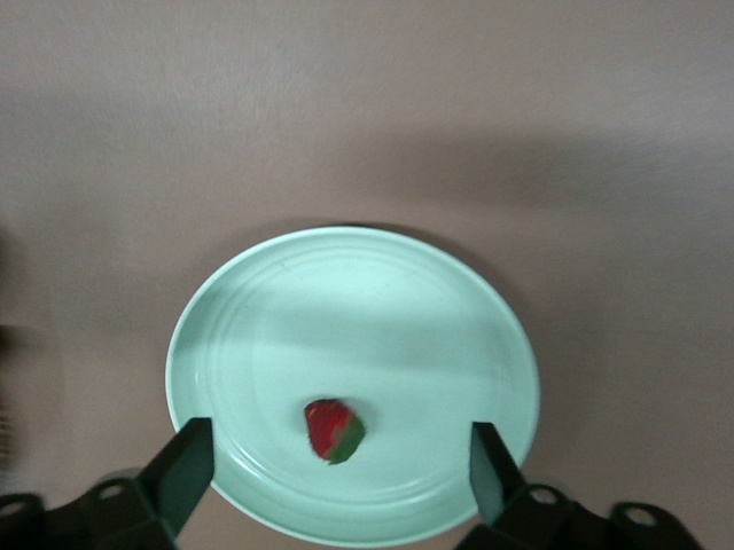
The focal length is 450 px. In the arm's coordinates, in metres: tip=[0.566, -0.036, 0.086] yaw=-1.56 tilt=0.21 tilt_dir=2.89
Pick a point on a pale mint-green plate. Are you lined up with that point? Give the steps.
Pale mint-green plate: pixel (344, 311)
Spot straight below the gripper: (360, 345)
Error right in the image ≈ -0.008 m
Error up in the image ≈ 0.021 m
Image right, in the arm's axes = (cos(yaw), sin(yaw)) = (cos(-1.56), sin(-1.56)) = (0.011, -1.000)
Image up, in the arm's axes = (-sin(yaw), cos(yaw)) = (1.000, 0.011)
Move = error right × image right + error up × image up = -0.008 × (0.011, -1.000) + 0.021 × (1.000, 0.011) = (0.021, 0.008) m
New position = tip + move = (0.566, -0.036) + (0.021, 0.008) = (0.587, -0.028) m
Length of the move = √(0.021² + 0.008²) = 0.022 m
Lined up (within 0.02 m)? 0.022 ≥ 0.02, so no
